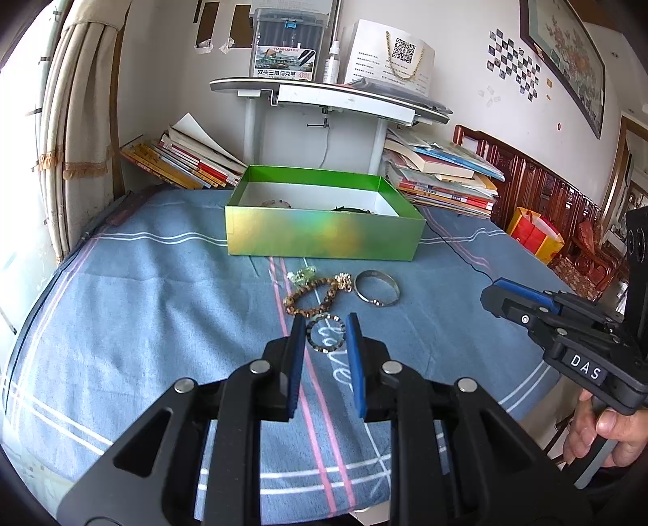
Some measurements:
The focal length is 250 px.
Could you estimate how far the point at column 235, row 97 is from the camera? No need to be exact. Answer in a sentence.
The depth at the point at column 235, row 97 is 21 inches.
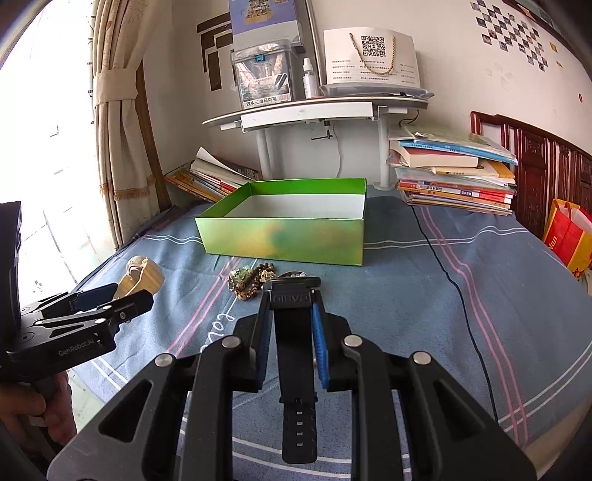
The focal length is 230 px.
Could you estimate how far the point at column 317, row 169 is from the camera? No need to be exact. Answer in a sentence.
The depth at the point at column 317, row 169 is 27 inches.
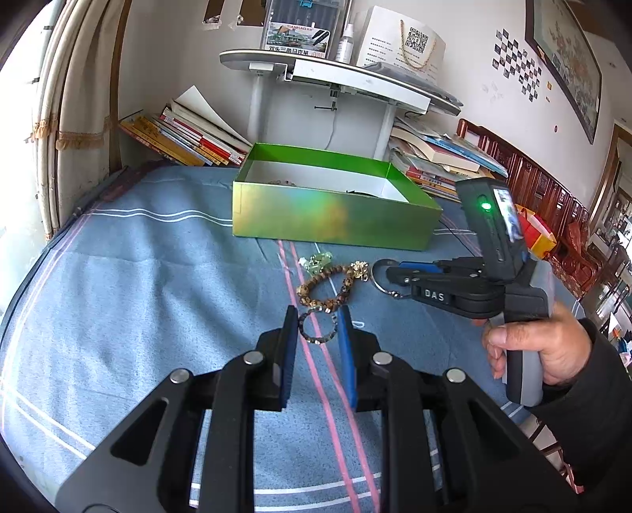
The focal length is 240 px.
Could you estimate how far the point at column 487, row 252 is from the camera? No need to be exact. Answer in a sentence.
The depth at the point at column 487, row 252 is 6 inches.
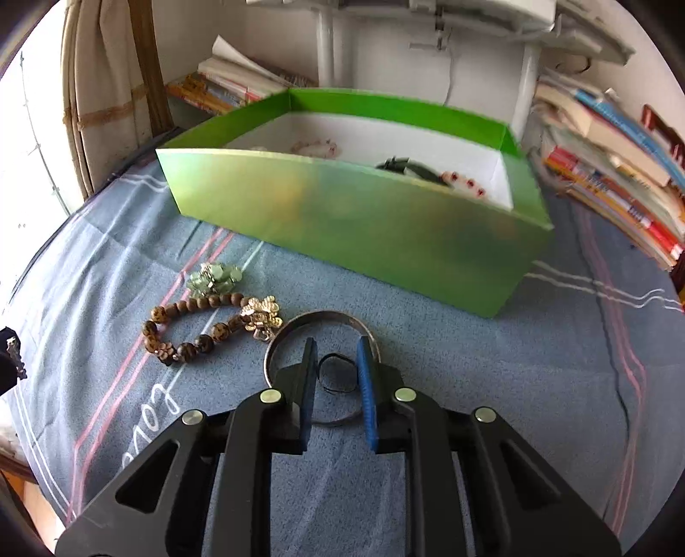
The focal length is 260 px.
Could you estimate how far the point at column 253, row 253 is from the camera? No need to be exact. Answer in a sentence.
The depth at the point at column 253, row 253 is 7 inches.
